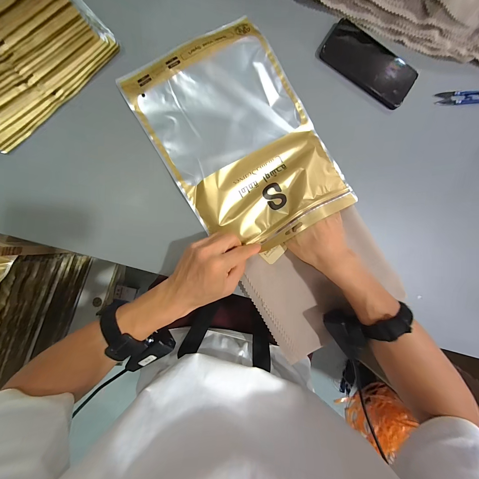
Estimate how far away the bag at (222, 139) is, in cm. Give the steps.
Opposite edges: (167, 54), (281, 255)
Physical size: about 35.9 cm
Apparent size = sqrt((281 - 167)^2 + (255 - 54)^2) = 231 px
Focal length: about 220 px
Distance = focal length * physical size / apparent size = 220 * 35.9 / 231 = 34.2 cm
